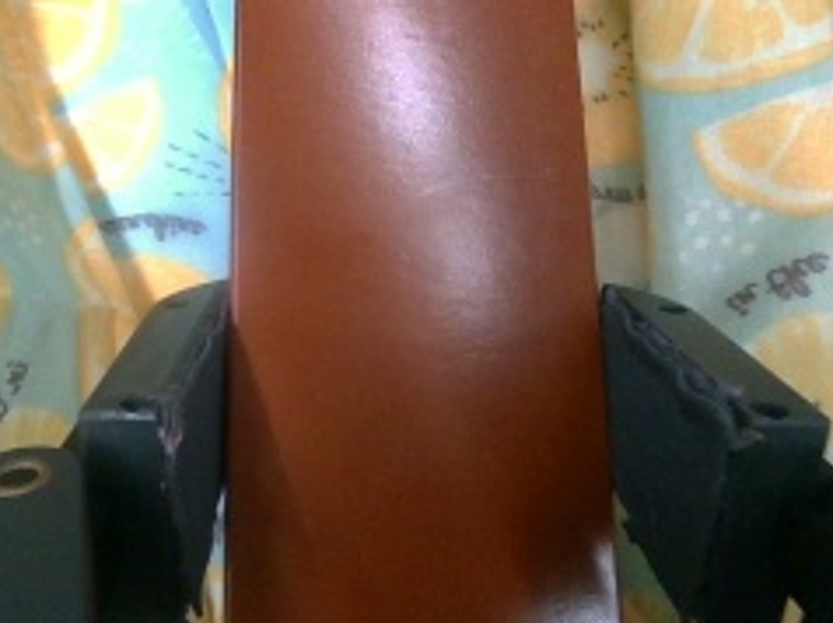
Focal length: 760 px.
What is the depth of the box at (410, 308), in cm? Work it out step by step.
Real span ≈ 4.4 cm
Edge pixels: (232, 308), (596, 308)
Apparent span = 596 − 232 = 364 px
Distance = focal length × real span ÷ apparent span = 760 × 4.4 ÷ 364 = 9.2 cm
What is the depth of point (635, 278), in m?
0.16
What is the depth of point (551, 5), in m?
0.10
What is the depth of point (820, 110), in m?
0.11
